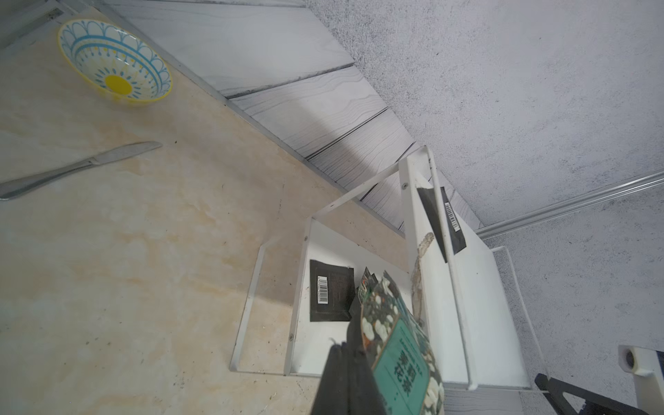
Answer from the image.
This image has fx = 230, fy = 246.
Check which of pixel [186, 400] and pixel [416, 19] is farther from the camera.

pixel [416, 19]

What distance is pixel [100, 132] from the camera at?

33.9 cm

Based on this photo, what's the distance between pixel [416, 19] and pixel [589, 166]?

61.4 cm

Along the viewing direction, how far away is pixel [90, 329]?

27.3 cm

